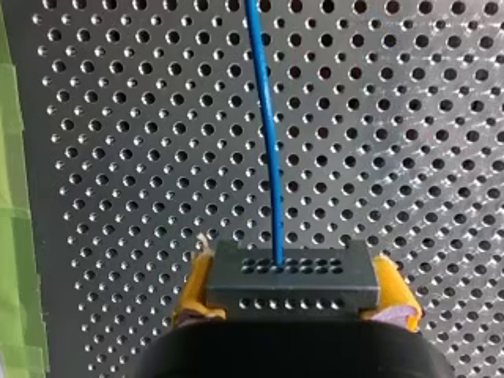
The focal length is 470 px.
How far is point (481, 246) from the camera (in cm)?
35.1
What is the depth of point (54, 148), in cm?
34.4
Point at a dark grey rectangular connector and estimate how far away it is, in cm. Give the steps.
Location: (322, 287)
Opposite edges: (208, 280), (377, 280)
Span in pixels = 377 − 208 = 169 px
Real span ≈ 4.0 cm
Depth = focal length × real span ÷ span in pixels = 470 × 4.0 ÷ 169 = 11.1 cm
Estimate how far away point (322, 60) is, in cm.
31.0
